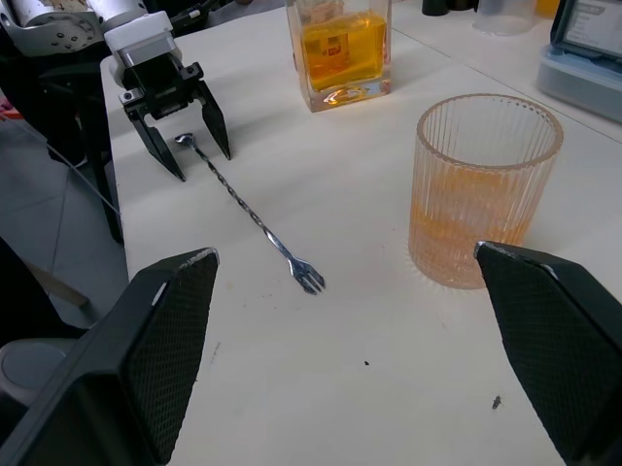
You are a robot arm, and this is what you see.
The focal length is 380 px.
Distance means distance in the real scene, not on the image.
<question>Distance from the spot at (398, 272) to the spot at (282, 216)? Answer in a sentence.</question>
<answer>A string stretched from the spot at (282, 216) to the spot at (398, 272) would measure 101mm.</answer>
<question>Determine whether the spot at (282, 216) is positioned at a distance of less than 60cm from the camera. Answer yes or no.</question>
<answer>Yes.</answer>
